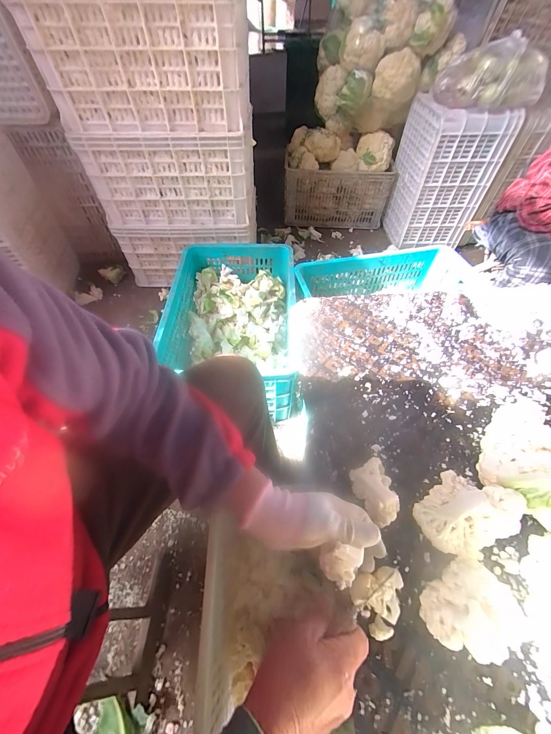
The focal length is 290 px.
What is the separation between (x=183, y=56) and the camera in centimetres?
68.2

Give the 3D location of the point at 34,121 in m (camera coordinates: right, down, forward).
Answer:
(-0.763, -0.779, 0.904)

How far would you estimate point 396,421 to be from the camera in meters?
0.470

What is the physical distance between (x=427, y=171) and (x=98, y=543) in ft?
5.048

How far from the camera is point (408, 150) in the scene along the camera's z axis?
1242 mm

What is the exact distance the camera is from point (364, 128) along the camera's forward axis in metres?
1.327

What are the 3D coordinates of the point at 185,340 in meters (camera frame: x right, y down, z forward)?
(-0.278, -0.082, 0.882)

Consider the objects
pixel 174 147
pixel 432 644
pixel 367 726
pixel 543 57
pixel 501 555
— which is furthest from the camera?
pixel 543 57

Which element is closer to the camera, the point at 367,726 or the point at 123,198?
the point at 367,726

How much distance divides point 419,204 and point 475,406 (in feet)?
3.736

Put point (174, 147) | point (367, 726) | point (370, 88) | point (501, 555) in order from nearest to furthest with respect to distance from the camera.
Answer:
1. point (367, 726)
2. point (501, 555)
3. point (174, 147)
4. point (370, 88)

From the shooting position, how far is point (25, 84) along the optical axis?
2.699 feet

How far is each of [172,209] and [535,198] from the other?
3.419ft

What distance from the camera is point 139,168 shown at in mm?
861

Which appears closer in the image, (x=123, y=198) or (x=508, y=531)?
(x=508, y=531)

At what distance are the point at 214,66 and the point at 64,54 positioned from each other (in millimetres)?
350

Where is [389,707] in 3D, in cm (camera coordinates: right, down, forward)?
(11.7, 34.7, 29.1)

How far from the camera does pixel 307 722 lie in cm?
21.4

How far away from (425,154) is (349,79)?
0.482 metres

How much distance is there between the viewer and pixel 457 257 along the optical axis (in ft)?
3.298

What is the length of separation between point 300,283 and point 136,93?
637 millimetres

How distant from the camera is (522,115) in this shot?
1.028m

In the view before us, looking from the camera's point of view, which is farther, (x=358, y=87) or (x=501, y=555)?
(x=358, y=87)
